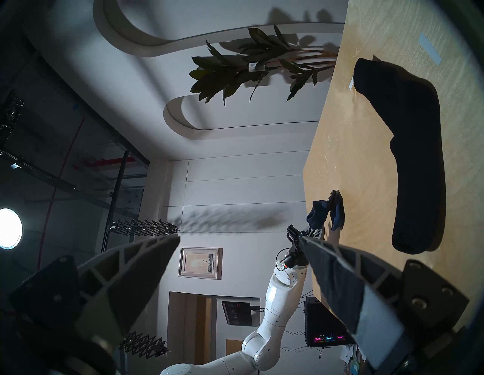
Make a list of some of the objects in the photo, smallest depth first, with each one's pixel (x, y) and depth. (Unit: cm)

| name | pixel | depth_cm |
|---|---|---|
| green leafy plant | [266, 53] | 135.6 |
| black monitor | [236, 313] | 229.3 |
| framed picture | [206, 263] | 239.9 |

